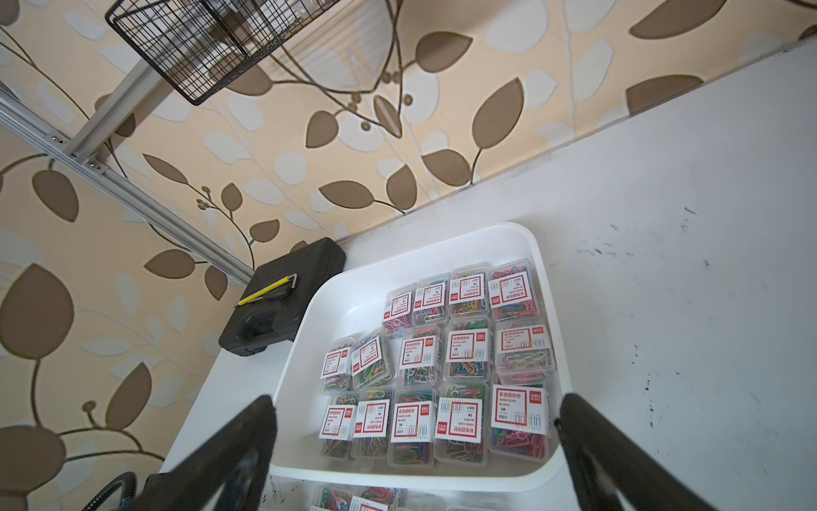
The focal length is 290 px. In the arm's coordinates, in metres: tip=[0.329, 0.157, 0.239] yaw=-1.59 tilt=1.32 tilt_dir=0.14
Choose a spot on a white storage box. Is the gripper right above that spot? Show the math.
White storage box: at (344, 309)
Where the gripper would land: (541, 494)
Error right in the image ≈ -0.263 m
Error up in the image ≈ 0.255 m
Image right, in the arm's axes = (cos(yaw), sin(yaw)) = (cos(-1.59), sin(-1.59)) = (-0.019, -1.000)
Image up, in the arm's axes = (-sin(yaw), cos(yaw)) = (1.000, -0.019)
Move = error right × image right + error up × image up = -0.263 × (-0.019, -1.000) + 0.255 × (1.000, -0.019) = (0.260, 0.258) m
Target = tip + move = (0.329, 0.157) + (0.260, 0.258) = (0.589, 0.415) m
Length of the move = √(0.260² + 0.258²) = 0.366 m
Lined up (within 0.02 m)? 0.366 ≥ 0.02, so no
